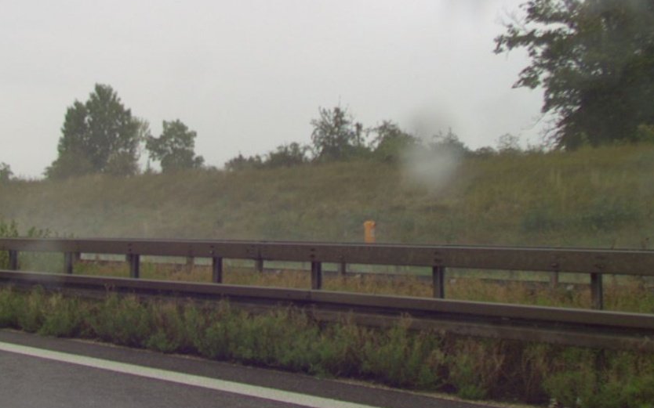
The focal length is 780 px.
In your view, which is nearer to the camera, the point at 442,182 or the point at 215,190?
the point at 442,182

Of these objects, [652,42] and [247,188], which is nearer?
[247,188]

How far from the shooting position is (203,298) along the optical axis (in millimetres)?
8526

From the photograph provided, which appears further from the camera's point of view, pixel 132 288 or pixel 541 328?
pixel 132 288

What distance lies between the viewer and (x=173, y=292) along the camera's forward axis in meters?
8.73

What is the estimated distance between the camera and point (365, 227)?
1215 inches

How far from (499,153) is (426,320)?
3527 cm

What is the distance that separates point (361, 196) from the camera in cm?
3949

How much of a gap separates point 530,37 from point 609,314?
45.9 m

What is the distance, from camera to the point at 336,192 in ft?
135

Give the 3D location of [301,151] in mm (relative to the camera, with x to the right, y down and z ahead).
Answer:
(-1678, -3158, 48773)

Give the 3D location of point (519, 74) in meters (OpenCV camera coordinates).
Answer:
(11.36, -7.62, 50.36)

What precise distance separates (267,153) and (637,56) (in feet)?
68.7

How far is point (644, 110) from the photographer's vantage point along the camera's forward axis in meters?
46.5

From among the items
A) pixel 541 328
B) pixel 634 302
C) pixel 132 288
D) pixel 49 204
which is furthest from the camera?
pixel 49 204

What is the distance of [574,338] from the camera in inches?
255

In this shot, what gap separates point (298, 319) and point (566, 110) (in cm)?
4536

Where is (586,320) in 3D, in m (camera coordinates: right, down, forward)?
(1.94, 0.87, 6.43)

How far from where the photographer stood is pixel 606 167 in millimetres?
36329

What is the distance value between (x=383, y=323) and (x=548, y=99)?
4448cm

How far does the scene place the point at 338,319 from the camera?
25.0ft

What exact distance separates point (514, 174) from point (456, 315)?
3181cm

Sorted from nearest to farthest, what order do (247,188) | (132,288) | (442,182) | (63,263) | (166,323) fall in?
1. (166,323)
2. (132,288)
3. (63,263)
4. (442,182)
5. (247,188)
